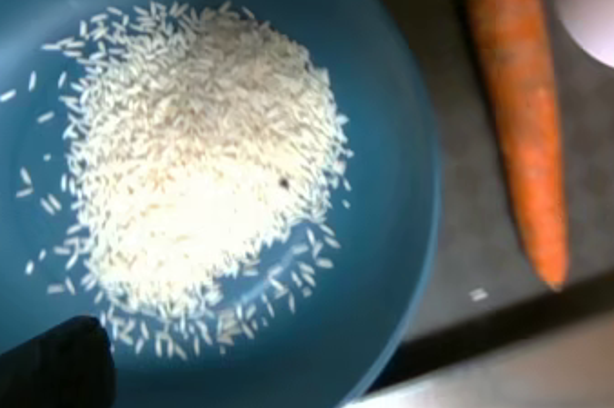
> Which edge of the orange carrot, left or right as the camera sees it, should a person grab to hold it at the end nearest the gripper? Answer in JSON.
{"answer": "left"}
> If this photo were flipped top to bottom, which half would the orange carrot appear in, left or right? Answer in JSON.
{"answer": "right"}
